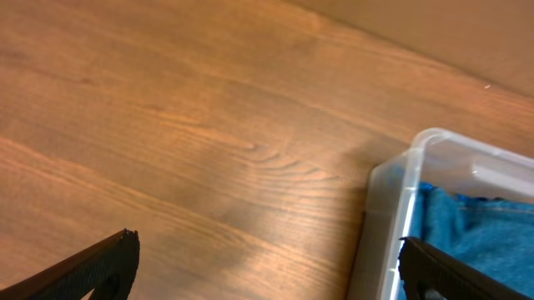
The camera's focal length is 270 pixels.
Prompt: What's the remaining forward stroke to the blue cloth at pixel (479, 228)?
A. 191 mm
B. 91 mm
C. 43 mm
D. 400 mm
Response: A

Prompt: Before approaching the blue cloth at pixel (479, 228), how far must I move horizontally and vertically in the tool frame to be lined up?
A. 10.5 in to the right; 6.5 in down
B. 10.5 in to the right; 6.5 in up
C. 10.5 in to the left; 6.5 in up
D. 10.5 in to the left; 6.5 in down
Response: A

